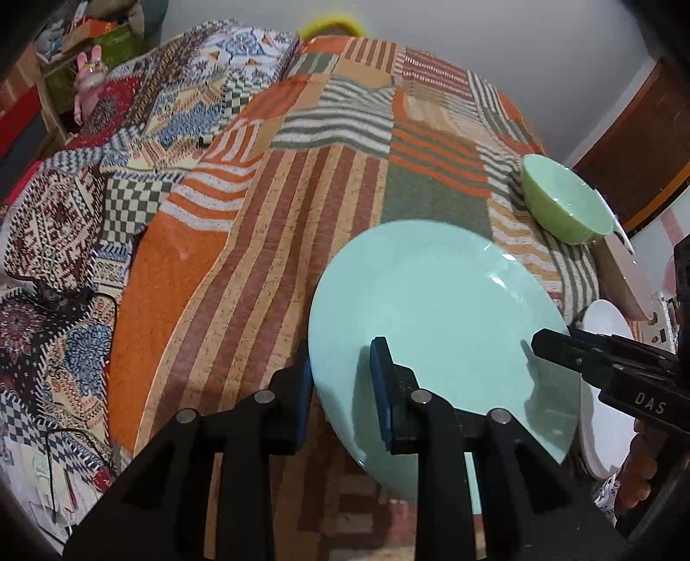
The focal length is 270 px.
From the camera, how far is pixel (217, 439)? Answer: 0.063 metres
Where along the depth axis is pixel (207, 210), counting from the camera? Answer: 0.204 metres
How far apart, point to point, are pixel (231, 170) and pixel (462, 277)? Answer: 0.232 metres
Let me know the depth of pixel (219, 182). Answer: 0.223 metres
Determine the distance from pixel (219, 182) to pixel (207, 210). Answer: 0.038 metres
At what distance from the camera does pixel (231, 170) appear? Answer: 0.235 metres
